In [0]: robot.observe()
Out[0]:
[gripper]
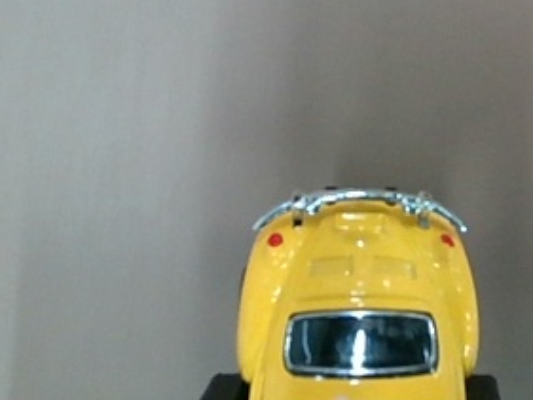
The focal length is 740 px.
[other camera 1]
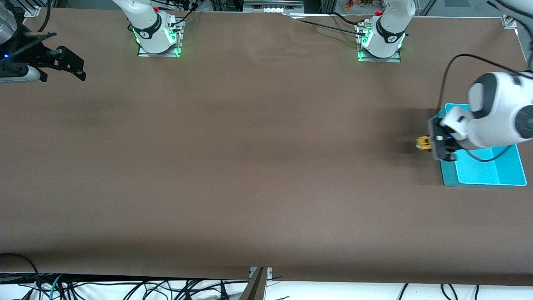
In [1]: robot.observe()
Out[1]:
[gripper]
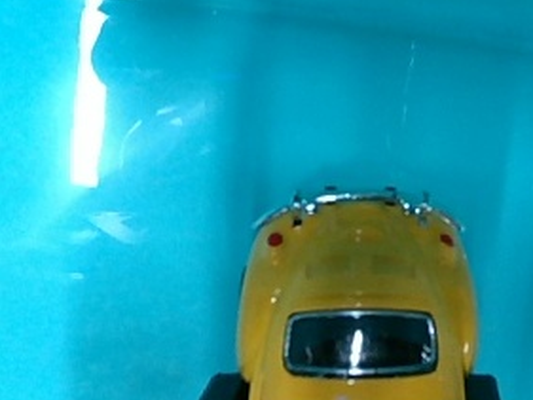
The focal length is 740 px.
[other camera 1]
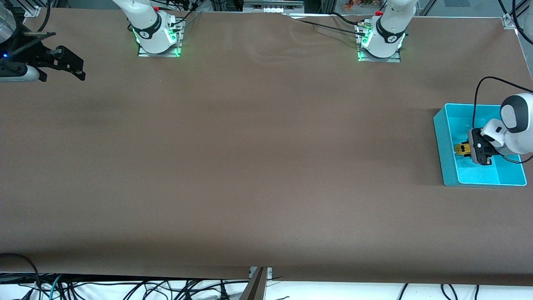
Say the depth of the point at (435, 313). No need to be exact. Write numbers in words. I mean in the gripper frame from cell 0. five inches
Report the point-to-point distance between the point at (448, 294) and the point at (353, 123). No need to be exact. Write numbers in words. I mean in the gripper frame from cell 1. two inches
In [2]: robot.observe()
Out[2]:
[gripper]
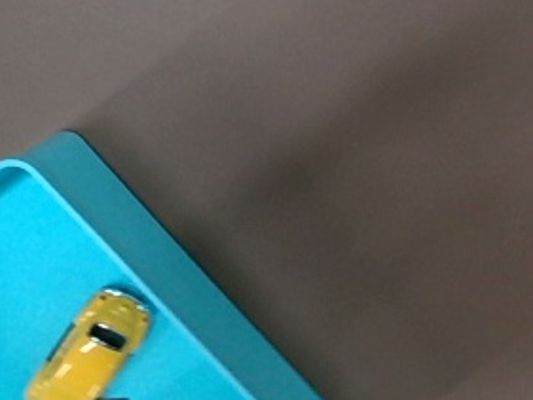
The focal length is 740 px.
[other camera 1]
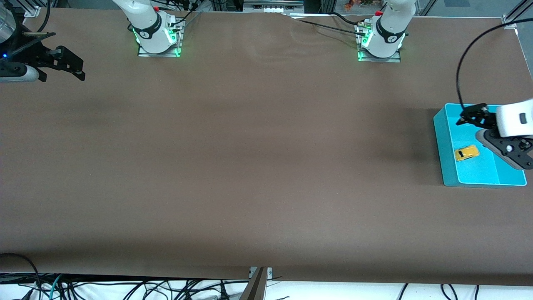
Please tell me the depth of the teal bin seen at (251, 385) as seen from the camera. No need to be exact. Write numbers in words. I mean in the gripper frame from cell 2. nineteen inches
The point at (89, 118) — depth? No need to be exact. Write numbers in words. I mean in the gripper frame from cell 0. twelve inches
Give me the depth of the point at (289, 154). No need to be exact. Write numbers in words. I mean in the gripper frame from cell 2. twenty inches
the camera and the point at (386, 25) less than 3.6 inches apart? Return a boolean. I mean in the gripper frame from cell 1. false
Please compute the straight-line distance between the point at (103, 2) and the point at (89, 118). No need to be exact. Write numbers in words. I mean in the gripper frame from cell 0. two inches
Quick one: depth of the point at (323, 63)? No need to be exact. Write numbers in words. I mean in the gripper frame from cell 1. seven inches
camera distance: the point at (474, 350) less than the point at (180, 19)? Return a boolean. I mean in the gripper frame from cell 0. true
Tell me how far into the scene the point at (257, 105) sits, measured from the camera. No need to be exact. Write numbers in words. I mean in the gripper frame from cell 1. seven inches
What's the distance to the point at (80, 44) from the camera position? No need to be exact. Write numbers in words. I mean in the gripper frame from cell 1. seven inches
